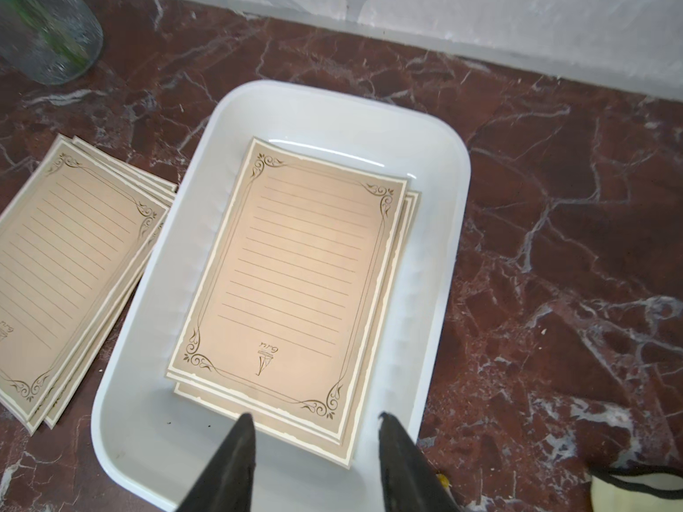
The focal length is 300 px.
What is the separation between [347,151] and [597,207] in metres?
0.268

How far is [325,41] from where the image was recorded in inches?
15.38

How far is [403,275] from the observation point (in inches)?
12.41

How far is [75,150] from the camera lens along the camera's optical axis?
1.163ft

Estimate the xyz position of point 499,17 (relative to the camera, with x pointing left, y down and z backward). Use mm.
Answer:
(-185, -264, -373)

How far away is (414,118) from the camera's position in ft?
0.928

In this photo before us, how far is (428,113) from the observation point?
0.366 metres

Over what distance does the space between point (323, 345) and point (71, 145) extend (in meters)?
0.400

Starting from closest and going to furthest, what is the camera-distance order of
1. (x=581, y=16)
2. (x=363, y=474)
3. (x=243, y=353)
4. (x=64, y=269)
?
(x=363, y=474)
(x=243, y=353)
(x=64, y=269)
(x=581, y=16)

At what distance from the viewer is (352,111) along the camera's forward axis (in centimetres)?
28.9

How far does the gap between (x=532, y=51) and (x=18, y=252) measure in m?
0.667

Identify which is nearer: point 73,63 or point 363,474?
point 363,474

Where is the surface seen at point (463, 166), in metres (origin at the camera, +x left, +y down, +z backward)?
(-0.104, -0.072, -0.270)

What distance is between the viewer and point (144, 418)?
0.846 ft

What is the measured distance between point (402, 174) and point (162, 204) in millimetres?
280

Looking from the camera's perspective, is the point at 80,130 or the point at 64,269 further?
the point at 80,130

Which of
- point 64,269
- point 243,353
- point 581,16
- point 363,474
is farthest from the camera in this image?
point 581,16

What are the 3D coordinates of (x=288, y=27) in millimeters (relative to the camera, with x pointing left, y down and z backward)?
(72, -286, -397)

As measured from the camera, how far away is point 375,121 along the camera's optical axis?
11.53 inches

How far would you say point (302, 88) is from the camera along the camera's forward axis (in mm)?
289

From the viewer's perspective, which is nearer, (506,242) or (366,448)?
(366,448)

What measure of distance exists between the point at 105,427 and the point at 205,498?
0.244m

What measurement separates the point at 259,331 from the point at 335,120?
21.6 cm
